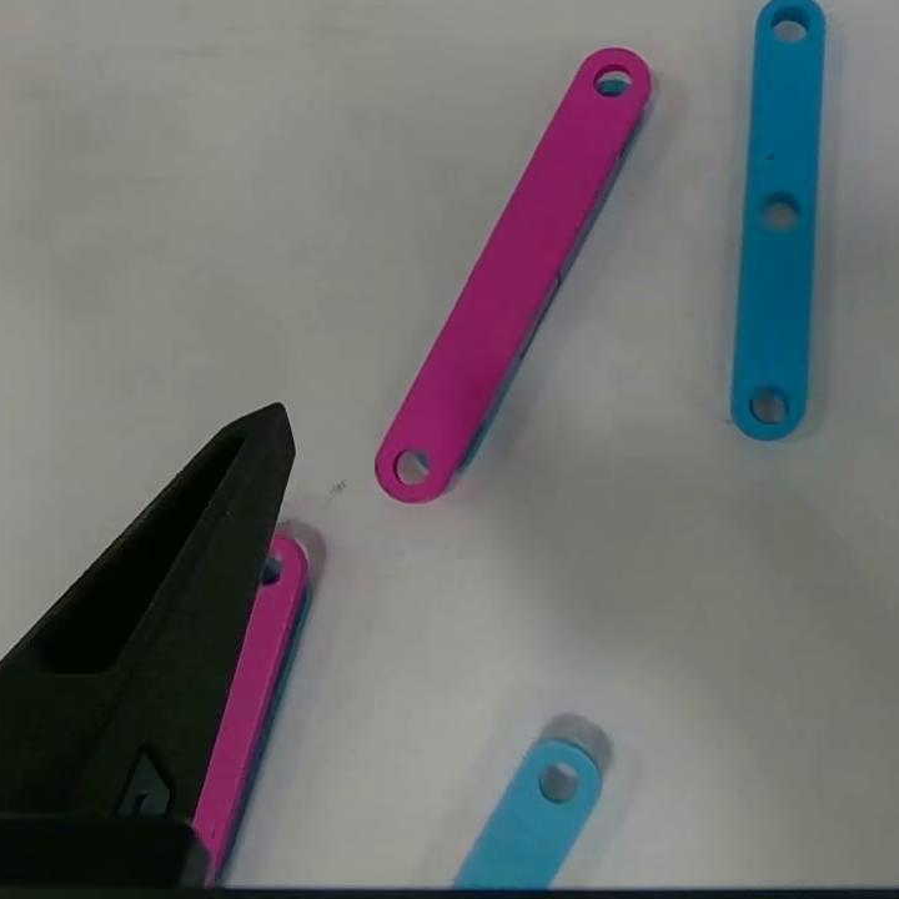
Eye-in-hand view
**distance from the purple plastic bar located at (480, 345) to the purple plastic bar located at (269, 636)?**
About 0.091 m

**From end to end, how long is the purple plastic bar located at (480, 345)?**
About 0.130 m

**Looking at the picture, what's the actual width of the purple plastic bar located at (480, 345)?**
About 0.021 m

